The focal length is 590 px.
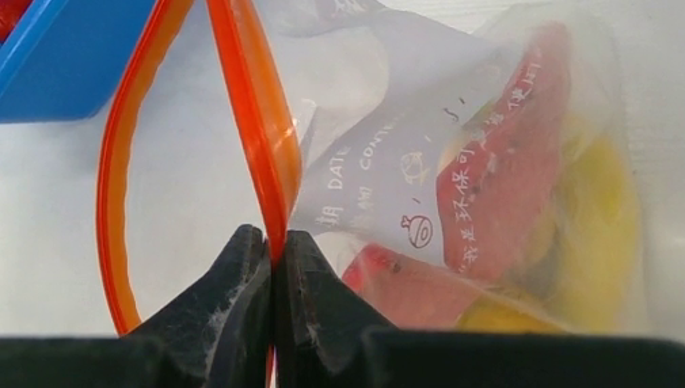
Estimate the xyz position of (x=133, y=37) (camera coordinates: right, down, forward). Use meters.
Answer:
(-0.152, -0.114, 0.408)

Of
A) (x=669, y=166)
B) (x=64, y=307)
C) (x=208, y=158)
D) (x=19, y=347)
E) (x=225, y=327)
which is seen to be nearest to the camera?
(x=19, y=347)

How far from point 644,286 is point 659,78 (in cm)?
10.6

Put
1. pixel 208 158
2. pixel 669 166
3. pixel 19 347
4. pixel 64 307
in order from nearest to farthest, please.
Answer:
pixel 19 347 < pixel 669 166 < pixel 208 158 < pixel 64 307

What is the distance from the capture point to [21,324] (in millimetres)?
489

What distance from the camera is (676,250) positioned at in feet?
1.008

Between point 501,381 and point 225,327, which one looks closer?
point 501,381

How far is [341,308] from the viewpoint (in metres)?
0.094

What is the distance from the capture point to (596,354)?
3.6 centimetres

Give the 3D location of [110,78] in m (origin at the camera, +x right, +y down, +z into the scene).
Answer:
(-0.178, -0.089, 0.429)

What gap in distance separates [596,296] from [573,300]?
12mm

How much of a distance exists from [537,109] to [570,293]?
9.5 cm

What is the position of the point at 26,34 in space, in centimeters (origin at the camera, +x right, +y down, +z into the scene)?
(-18.4, -9.3, 31.9)

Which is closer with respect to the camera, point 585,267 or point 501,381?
point 501,381

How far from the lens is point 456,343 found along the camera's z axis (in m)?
0.036

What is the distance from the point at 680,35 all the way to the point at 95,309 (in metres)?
0.432

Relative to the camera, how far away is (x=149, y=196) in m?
0.437

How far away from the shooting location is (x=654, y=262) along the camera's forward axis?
310 mm

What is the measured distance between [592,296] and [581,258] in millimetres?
19

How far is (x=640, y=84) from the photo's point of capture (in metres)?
0.314

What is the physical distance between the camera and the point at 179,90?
428mm

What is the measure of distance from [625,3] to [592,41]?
0.025 meters

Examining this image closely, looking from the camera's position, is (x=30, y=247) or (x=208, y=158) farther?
(x=30, y=247)
